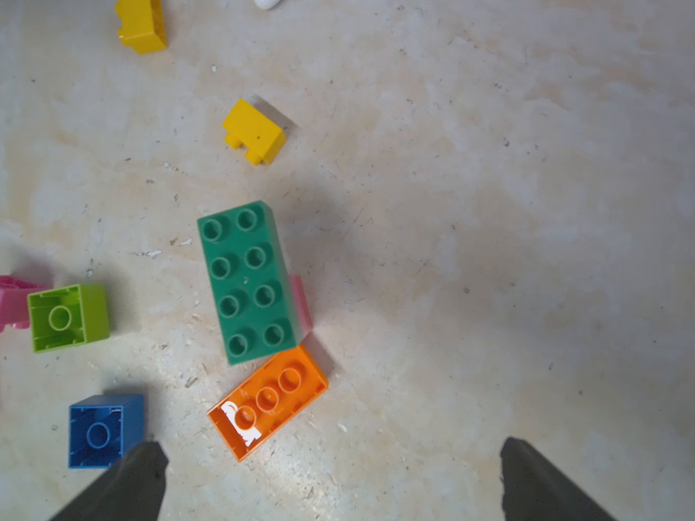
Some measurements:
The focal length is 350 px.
Question: In a left-right flipped copy of this picture, which side would the dark green oblong lego brick at pixel (244, 259) be on relative to the blue square plastic brick at pixel (108, 417), left or right?
Answer: left

Question: Supposing the image were spun a quarter turn twice, would the dark green oblong lego brick at pixel (244, 259) lie to the right or left of the blue square plastic brick at pixel (108, 417)?
Answer: left

